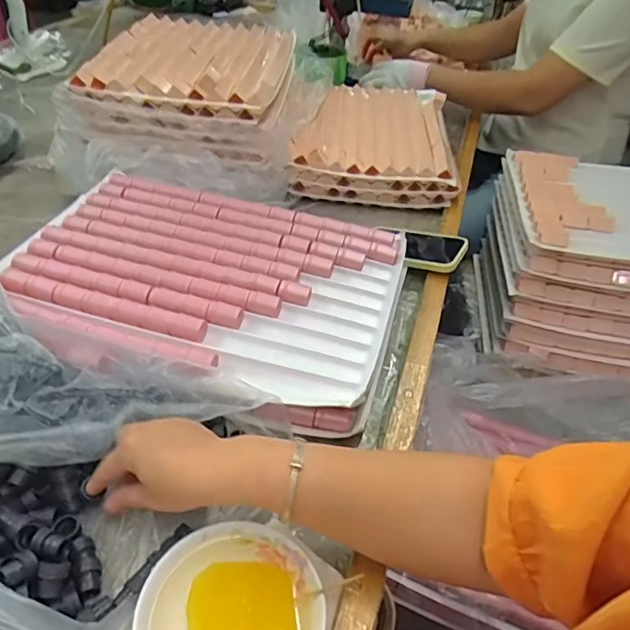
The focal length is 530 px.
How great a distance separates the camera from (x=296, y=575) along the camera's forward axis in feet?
1.35

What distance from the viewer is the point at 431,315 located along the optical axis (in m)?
0.66

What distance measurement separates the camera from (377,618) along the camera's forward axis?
394mm

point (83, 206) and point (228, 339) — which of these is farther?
point (83, 206)

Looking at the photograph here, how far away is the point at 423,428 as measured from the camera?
77.3cm

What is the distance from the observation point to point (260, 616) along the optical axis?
384mm

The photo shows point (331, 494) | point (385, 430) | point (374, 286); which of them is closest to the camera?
point (331, 494)

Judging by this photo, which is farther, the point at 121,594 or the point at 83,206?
the point at 83,206

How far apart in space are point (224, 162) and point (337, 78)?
446 mm

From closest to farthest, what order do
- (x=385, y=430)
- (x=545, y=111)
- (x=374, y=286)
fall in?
(x=385, y=430) → (x=374, y=286) → (x=545, y=111)

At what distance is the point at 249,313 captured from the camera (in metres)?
0.57

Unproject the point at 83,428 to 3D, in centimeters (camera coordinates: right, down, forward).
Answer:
(-18.9, 9.3, 42.9)

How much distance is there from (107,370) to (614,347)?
2.500 ft

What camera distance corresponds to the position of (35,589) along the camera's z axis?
385 mm

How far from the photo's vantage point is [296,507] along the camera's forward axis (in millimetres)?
386

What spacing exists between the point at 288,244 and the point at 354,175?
0.820 ft

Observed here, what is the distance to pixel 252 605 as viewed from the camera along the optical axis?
388 millimetres

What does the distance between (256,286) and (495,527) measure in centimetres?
35.2

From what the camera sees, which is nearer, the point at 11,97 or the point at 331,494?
the point at 331,494

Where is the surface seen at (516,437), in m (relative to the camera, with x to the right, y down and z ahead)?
(0.322, 0.195, 0.846)

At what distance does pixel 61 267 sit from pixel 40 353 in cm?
16.0

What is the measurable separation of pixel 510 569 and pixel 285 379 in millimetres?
261

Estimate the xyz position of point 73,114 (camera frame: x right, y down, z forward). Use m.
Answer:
(-0.358, -0.296, 0.777)
